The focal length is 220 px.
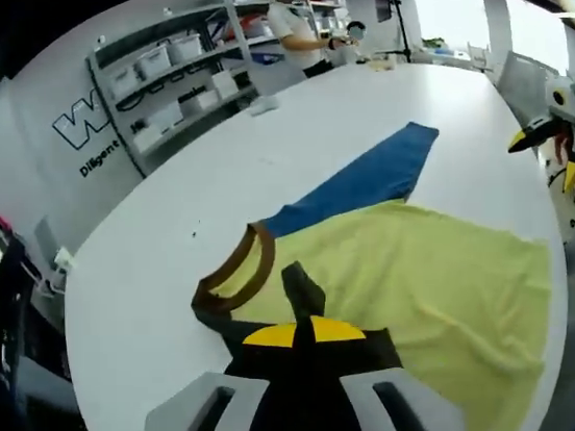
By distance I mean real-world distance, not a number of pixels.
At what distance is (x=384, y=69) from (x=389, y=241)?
55.02 inches

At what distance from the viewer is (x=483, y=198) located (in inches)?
9.34

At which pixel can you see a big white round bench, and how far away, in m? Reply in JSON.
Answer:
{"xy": [226, 166], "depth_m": 0.548}

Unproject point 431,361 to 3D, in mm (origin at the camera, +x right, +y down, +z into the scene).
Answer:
(126, 132, 134)

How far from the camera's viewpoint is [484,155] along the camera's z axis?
29.9 cm

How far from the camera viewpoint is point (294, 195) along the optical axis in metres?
0.37

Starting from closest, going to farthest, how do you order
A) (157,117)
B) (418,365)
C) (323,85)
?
1. (418,365)
2. (323,85)
3. (157,117)

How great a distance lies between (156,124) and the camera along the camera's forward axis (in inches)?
68.14

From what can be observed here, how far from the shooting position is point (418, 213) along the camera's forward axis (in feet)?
0.85

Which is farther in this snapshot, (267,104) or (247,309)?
(267,104)

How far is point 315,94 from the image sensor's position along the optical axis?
885mm

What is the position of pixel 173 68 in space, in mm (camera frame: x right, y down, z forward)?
(-1032, -1286, 1439)

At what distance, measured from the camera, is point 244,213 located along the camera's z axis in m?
0.38

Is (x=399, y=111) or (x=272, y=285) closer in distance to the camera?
(x=272, y=285)

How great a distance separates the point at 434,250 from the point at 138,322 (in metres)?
0.44

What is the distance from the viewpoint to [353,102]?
0.66 m

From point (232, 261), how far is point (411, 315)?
0.735 feet

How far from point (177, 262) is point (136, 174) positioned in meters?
2.29
